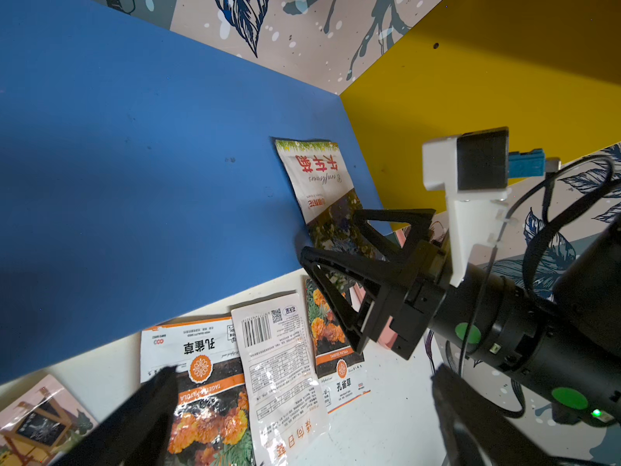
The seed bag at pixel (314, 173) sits 26.6 cm from the camera.
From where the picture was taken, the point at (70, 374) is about 20.7 cm away.
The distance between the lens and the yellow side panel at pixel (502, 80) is 25.7 cm.
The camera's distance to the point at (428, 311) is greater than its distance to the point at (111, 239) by 3.7 cm.
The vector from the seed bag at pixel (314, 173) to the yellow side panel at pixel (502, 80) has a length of 20.2 cm.
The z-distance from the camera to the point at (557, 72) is 23.2 cm.
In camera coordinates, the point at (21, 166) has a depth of 11.6 cm.
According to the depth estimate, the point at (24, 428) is 18.3 cm from the camera.
